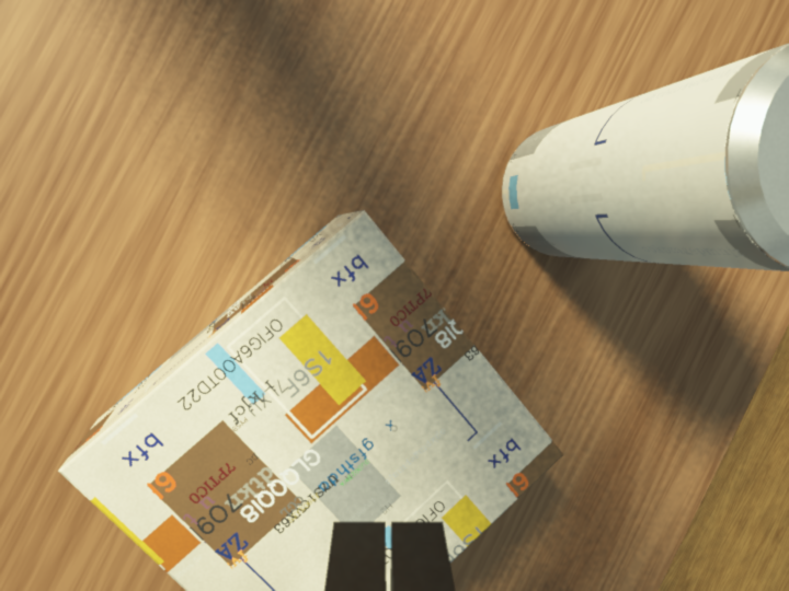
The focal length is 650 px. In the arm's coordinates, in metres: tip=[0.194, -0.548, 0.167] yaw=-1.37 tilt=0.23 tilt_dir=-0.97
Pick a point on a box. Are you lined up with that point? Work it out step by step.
Box: pixel (311, 425)
Going straight down, the gripper lands at: (333, 436)
Gap right in the image ≈ -0.007 m
Gap up in the image ≈ 0.005 m
Image right, in the arm's axes = (cos(yaw), sin(yaw)) = (cos(-1.37), sin(-1.37)) = (0.199, -0.980)
Image up, in the arm's axes = (-sin(yaw), cos(yaw)) = (0.980, 0.199)
Move = gap right · image right + gap up · image up = -0.007 · (0.199, -0.980) + 0.005 · (0.980, 0.199) = (0.004, 0.008) m
Goal = tip + move = (0.194, -0.548) + (0.004, 0.008) = (0.198, -0.540) m
Length of the move = √(0.004² + 0.008²) = 0.009 m
Lined up (within 0.02 m)? 0.009 < 0.02, so yes
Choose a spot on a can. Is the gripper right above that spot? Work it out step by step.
Can: pixel (665, 174)
Going straight down, the gripper lands at: (333, 436)
Gap right in the image ≈ 0.075 m
Gap up in the image ≈ 0.079 m
Image right, in the arm's axes = (cos(yaw), sin(yaw)) = (cos(-1.37), sin(-1.37)) = (0.199, -0.980)
Image up, in the arm's axes = (-sin(yaw), cos(yaw)) = (0.980, 0.199)
Move = gap right · image right + gap up · image up = 0.075 · (0.199, -0.980) + 0.079 · (0.980, 0.199) = (0.092, -0.058) m
Goal = tip + move = (0.194, -0.548) + (0.092, -0.058) = (0.286, -0.606) m
Length of the move = √(0.092² + (-0.058)²) = 0.109 m
Lined up (within 0.02 m)? 0.109 ≥ 0.02, so no
